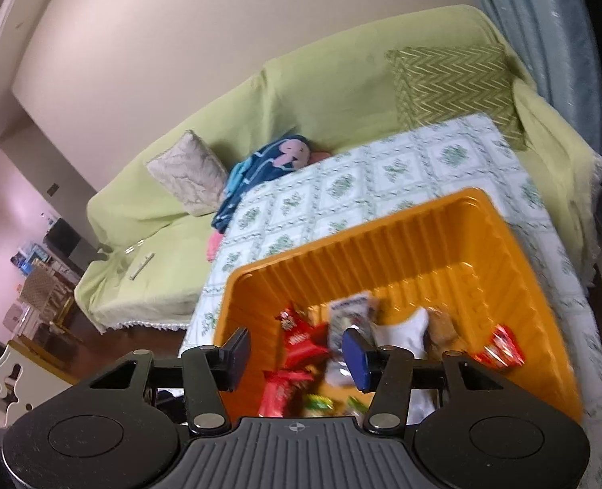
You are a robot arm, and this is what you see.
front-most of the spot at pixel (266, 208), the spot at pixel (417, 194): the spot at pixel (417, 194)
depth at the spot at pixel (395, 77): 88.7 centimeters
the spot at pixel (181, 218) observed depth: 171.8 centimeters
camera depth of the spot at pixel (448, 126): 41.8 centimeters
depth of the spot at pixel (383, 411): 5.8 centimeters
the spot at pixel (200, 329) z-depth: 38.4 centimeters
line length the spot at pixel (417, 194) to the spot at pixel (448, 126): 16.9 centimeters
